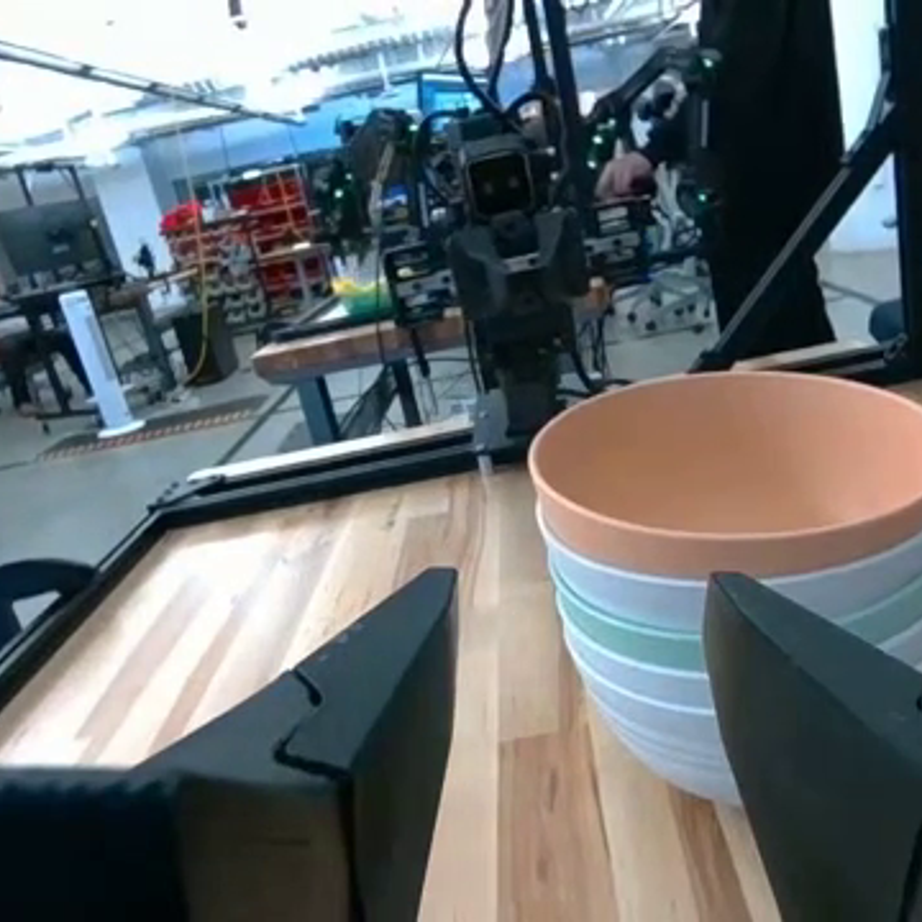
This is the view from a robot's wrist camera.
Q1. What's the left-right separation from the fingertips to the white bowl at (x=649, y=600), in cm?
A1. Something like 3.0 centimeters to the right.

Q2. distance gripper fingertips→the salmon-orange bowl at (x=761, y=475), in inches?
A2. About 10.6 inches.

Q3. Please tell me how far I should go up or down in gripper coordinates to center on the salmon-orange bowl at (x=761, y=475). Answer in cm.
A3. You'd move 7.1 centimeters down.

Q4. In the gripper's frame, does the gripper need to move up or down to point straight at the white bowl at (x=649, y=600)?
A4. Go down.

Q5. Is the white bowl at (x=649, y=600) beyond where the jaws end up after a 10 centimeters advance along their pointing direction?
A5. yes

